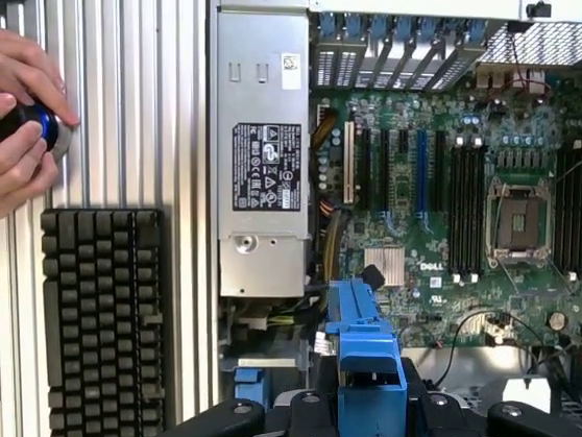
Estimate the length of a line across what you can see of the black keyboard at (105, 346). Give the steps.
Actual size ≈ 11.9 cm
Opposite edges: (47, 348), (163, 346)
Size in the image = √((163 - 47)² + (348 - 346)²) = 116 px
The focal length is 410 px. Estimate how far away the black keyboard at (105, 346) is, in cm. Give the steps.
Distance = focal length · actual size / size in the image = 410 · 11.9 / 116 = 42.1 cm
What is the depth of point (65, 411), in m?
0.445
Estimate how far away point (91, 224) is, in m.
0.429
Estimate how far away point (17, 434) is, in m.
0.470
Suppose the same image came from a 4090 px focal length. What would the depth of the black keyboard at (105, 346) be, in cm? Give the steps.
Distance = focal length · actual size / size in the image = 4090 · 11.9 / 116 = 419.6 cm
